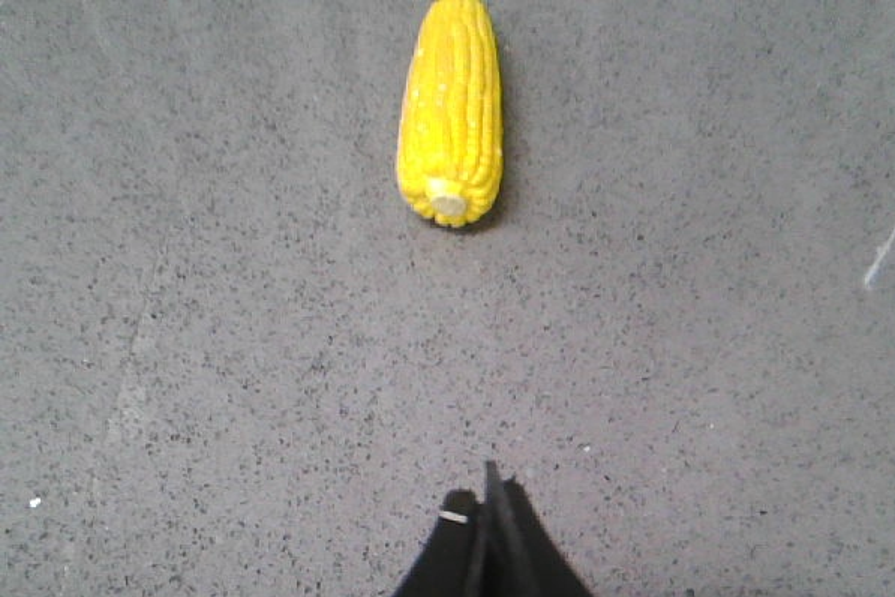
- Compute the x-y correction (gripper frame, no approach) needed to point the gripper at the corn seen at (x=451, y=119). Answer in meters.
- Left by 0.016 meters; up by 0.047 meters
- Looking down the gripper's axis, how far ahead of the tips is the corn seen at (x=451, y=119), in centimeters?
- Approx. 26.8 centimeters
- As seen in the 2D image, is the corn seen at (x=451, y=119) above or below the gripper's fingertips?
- Above
